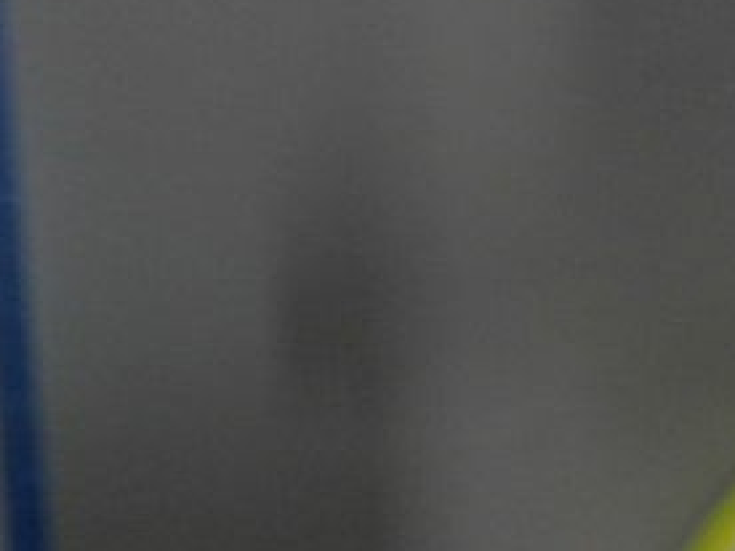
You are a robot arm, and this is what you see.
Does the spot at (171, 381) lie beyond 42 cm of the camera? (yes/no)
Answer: No
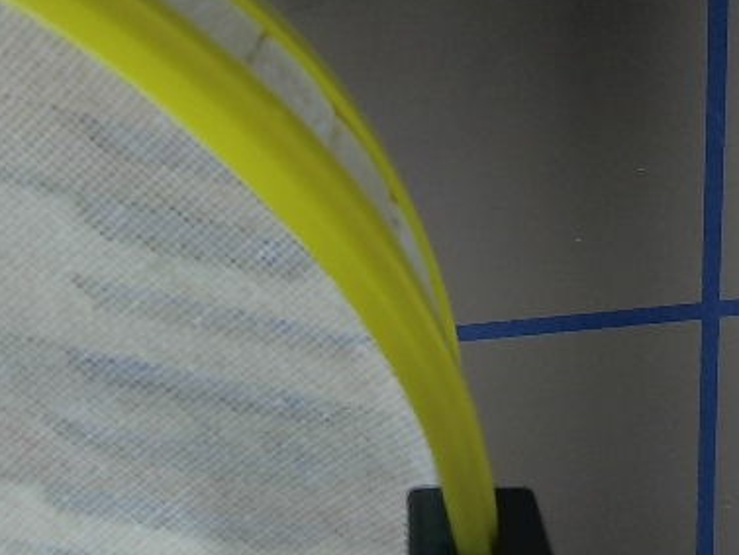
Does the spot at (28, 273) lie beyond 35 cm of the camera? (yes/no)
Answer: No
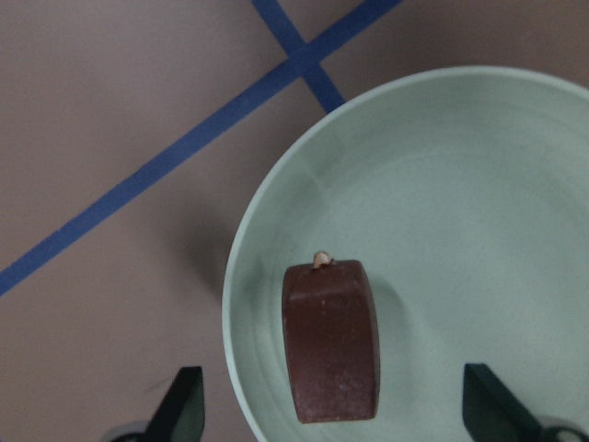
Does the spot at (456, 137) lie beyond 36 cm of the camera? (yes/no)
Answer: No
